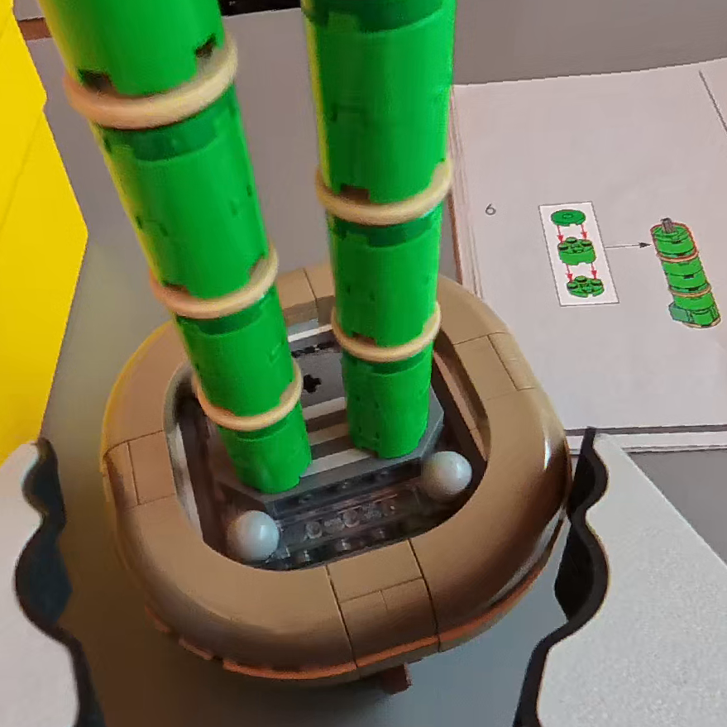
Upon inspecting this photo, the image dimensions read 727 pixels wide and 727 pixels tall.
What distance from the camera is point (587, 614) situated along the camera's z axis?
83 millimetres

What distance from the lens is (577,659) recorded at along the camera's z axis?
75 mm

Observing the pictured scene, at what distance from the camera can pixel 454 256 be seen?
244 mm

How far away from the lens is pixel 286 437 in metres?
0.116

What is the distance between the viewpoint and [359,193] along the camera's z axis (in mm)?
87

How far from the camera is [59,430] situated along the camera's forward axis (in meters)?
0.205

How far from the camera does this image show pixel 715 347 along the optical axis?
8.29 inches

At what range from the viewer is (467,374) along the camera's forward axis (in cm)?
14.2

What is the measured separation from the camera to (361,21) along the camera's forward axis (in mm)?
72
